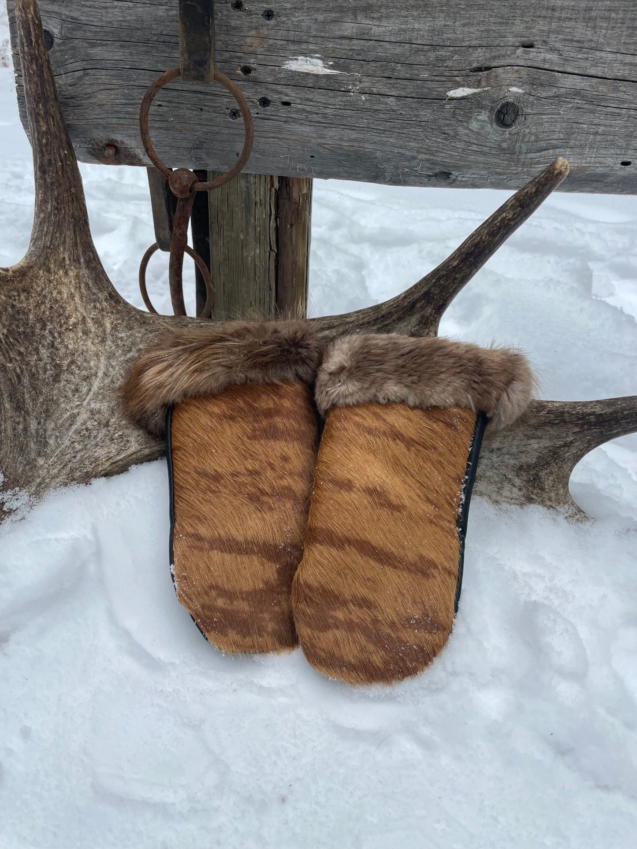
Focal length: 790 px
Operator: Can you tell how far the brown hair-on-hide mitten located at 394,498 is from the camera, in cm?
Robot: 59.4 cm
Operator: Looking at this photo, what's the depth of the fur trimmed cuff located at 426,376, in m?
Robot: 0.614 m
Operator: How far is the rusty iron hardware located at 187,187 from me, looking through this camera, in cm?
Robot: 68.9 cm
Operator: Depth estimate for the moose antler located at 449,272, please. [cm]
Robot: 67.1 cm
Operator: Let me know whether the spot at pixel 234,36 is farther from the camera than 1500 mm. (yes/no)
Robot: No
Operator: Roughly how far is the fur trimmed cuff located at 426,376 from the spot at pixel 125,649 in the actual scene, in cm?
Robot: 30.3 cm
